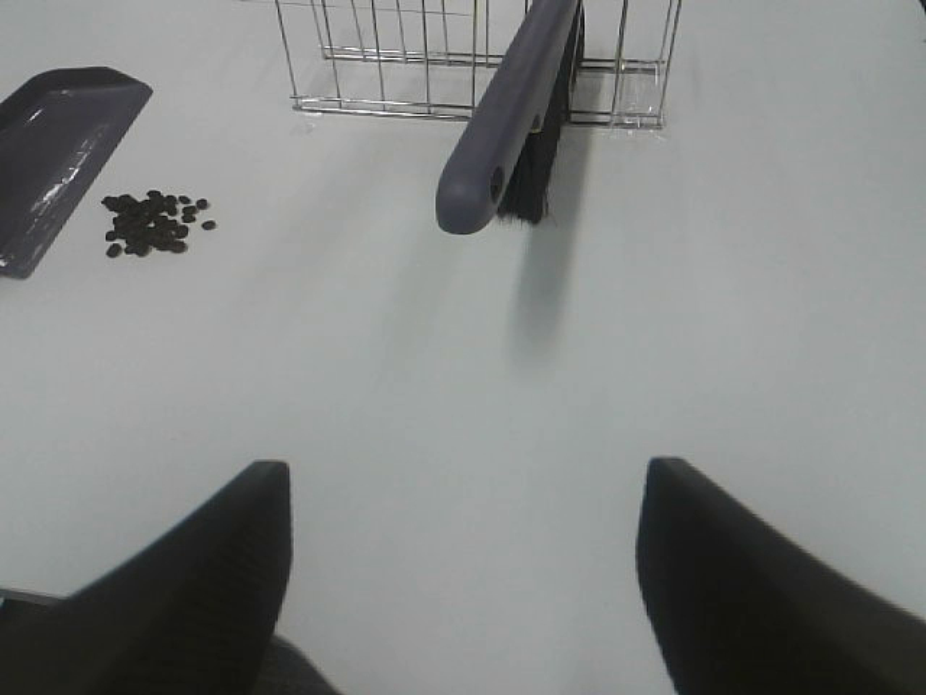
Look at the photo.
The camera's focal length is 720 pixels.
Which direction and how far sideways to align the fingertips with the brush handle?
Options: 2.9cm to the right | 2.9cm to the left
2.9cm to the right
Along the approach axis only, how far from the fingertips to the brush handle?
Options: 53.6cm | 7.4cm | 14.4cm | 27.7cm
27.7cm
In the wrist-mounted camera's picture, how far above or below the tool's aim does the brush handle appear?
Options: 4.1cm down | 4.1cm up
4.1cm up
